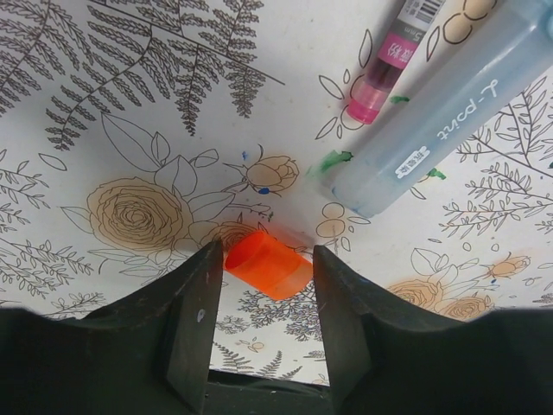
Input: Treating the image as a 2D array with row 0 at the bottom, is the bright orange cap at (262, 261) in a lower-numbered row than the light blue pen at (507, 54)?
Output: yes
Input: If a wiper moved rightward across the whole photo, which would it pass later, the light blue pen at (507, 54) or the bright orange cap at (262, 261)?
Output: the light blue pen
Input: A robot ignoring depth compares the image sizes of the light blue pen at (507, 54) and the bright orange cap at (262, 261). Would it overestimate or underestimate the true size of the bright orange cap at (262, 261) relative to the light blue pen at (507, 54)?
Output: underestimate
